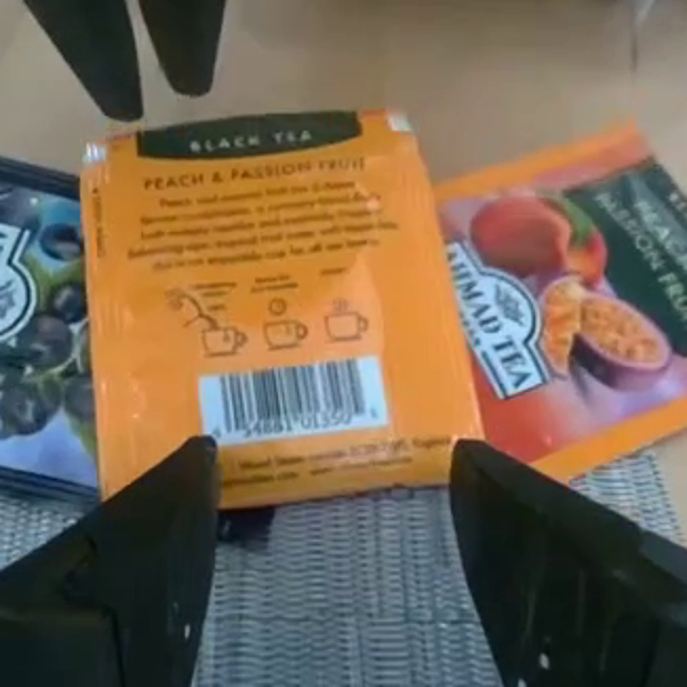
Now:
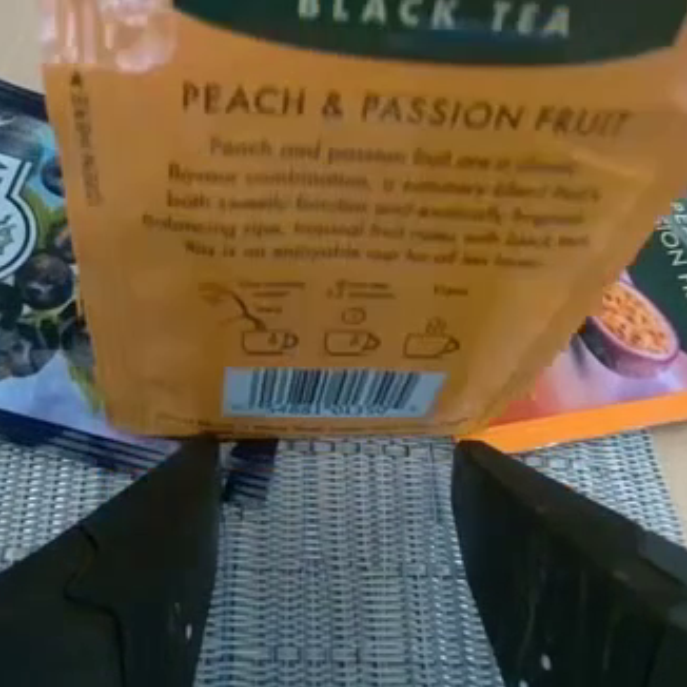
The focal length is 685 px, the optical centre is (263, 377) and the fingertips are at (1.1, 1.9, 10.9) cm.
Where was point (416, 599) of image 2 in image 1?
[423, 645]
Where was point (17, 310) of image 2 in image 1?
[20, 371]
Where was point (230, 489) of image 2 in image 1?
[233, 536]
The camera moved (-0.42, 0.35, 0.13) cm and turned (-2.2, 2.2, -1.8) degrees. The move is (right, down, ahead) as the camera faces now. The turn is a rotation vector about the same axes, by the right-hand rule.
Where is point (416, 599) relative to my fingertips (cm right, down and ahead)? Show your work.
Match in image 1: (423, 645)
Lens distortion: small
With the camera's turn undone = (423, 645) rotated by (2.2, -2.2, 1.8) degrees = (386, 617)
Disparity in x = 386 - 416 = -30 px
Pixels from centre = 386 - 263 = 123 px
Depth = (focal length * move right - pixels from centre * move ahead) / disparity = (685 * (-0.42) - 123 * 0.13) / (-30) = (-287.7 - 15.99) / (-30) = -303.69 / (-30) = 10.1 cm
Right of the camera = (x - centre x) * depth / focal length = (416 - 263) * 10.1 / 685 = 2.3 cm
Down from the camera = (y - centre y) * depth / focal length = (599 - 377) * 10.1 / 685 = 3.3 cm
From the fingertips = (right, down, depth) - fingertips = (2.3, 3.3, 10.1) - (1.1, 1.9, 10.9) = (1.2, 1.4, -0.8) cm
Between the fingers? maybe
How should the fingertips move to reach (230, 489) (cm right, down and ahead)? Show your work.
Match in image 1: (233, 536)
Lens distortion: small
With the camera's turn undone = (233, 536) rotated by (2.2, -2.2, 1.8) degrees = (202, 507)
Disparity in x = 202 - 230 = -28 px
Pixels from centre = 202 - 263 = -61 px
Depth = (focal length * move right - pixels from centre * move ahead) / disparity = (685 * (-0.42) - (-61) * 0.13) / (-28) = (-287.7 - (-7.93)) / (-28) = -279.77 / (-28) = 10.0 cm
Right of the camera = (x - centre x) * depth / focal length = (230 - 263) * 10.0 / 685 = -0.5 cm
Down from the camera = (y - centre y) * depth / focal length = (489 - 377) * 10.0 / 685 = 1.6 cm
From the fingertips = (right, down, depth) - fingertips = (-0.5, 1.6, 10.0) - (1.1, 1.9, 10.9) = (-1.6, -0.3, -0.9) cm
Between the fingers? yes
